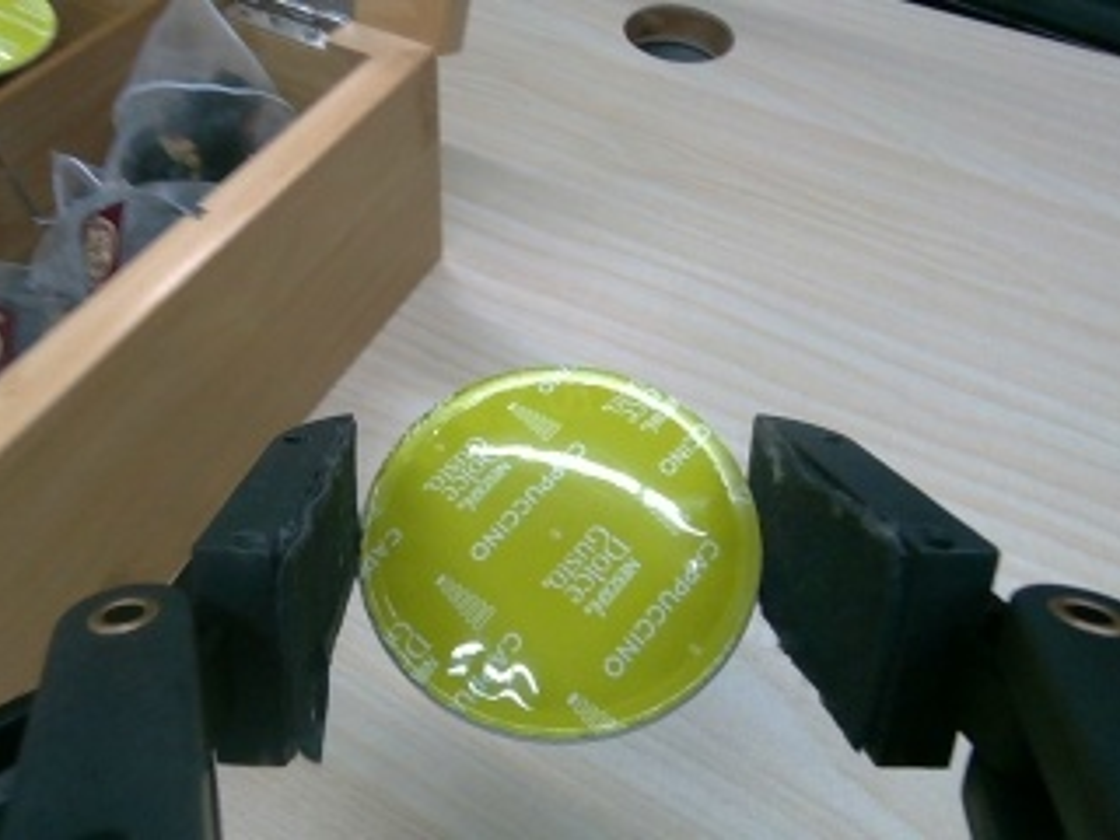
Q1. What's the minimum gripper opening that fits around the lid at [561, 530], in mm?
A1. 46 mm

